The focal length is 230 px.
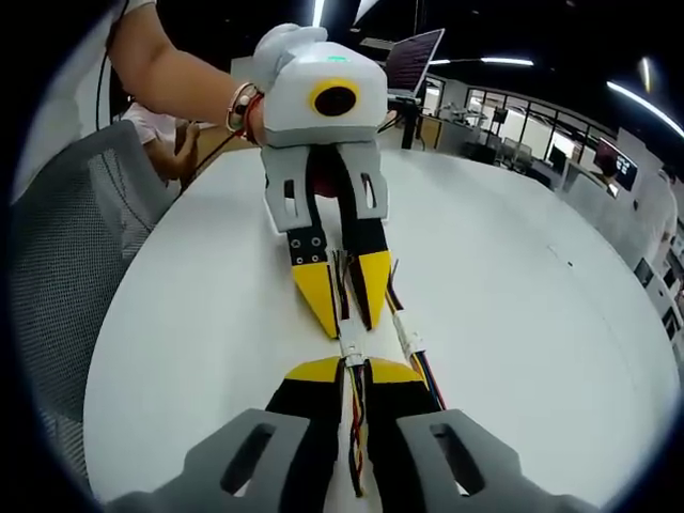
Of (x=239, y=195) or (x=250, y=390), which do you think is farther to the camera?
(x=239, y=195)

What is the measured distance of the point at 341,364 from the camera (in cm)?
10.3

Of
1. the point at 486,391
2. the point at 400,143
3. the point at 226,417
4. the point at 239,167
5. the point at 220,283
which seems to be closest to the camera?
the point at 226,417

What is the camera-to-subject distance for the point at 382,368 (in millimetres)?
97

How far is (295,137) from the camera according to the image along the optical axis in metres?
0.125

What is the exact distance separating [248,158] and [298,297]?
394 mm

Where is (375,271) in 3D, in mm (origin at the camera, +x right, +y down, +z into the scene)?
(16, 8, 138)

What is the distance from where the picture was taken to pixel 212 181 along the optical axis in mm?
320

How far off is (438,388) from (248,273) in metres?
0.163

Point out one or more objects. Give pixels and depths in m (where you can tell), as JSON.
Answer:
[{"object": "mesh chair", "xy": [64, 278]}, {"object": "laptop", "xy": [413, 59]}, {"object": "white connector", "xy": [410, 342], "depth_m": 0.128}]

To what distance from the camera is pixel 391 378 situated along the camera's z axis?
0.087 meters

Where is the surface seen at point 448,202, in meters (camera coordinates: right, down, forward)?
(0.151, -0.085, 0.314)

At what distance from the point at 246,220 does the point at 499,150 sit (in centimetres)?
508.4

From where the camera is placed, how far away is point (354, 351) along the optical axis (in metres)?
0.126

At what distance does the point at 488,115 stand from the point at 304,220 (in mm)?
5751

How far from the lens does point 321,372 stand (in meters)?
0.090

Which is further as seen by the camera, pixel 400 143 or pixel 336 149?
pixel 400 143

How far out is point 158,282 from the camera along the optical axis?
0.149m
